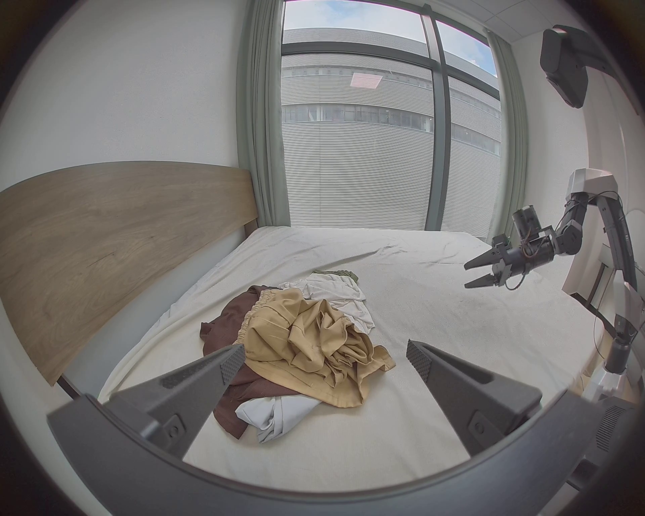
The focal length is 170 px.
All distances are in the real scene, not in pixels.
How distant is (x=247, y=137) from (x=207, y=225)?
84.7 centimetres

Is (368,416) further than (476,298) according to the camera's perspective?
No

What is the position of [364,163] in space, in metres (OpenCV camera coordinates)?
(0.353, -0.810, 1.345)

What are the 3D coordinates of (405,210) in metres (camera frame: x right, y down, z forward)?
(0.771, -0.452, 1.502)

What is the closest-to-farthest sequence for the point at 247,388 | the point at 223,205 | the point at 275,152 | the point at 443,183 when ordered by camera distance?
the point at 247,388
the point at 223,205
the point at 275,152
the point at 443,183

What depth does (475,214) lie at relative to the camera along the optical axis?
4.562 feet

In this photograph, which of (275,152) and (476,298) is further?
(275,152)

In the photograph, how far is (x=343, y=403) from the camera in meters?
0.26

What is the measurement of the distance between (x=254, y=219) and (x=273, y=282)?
86.1 cm

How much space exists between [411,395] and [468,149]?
1960 mm

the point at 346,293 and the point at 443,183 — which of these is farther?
the point at 443,183

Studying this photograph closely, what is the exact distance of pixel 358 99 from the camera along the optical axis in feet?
3.69

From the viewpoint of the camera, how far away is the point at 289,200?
144.5 centimetres

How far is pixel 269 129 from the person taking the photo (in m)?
1.05

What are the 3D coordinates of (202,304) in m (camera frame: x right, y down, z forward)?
(-0.388, 0.147, 0.482)

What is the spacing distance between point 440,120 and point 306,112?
1.18 meters

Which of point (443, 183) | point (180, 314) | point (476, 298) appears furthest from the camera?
point (443, 183)

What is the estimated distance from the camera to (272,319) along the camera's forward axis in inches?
11.25

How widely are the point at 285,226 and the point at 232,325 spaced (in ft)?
3.71

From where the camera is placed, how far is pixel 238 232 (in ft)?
3.84

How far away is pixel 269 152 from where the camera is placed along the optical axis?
3.704ft

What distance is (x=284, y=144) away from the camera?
50.18 inches

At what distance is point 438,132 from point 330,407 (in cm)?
196.5
